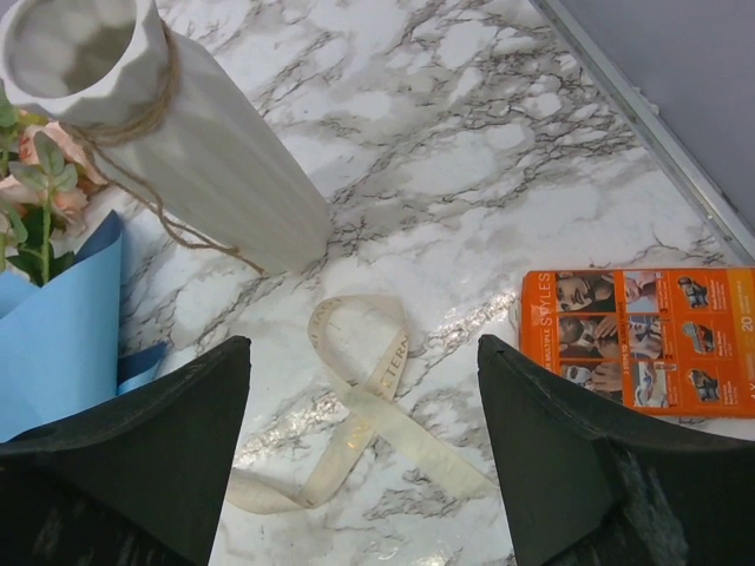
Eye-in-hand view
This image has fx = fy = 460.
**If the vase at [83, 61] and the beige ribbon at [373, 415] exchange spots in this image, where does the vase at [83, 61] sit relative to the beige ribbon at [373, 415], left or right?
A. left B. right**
B.

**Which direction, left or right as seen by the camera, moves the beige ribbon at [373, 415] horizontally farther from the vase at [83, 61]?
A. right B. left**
A.

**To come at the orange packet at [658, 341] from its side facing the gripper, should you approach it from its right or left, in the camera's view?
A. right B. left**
B.

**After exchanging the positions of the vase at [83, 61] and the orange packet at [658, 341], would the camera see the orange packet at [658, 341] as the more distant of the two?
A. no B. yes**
A.

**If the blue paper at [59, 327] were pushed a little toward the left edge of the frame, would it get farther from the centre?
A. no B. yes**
B.

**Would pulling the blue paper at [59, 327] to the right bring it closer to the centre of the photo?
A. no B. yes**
B.

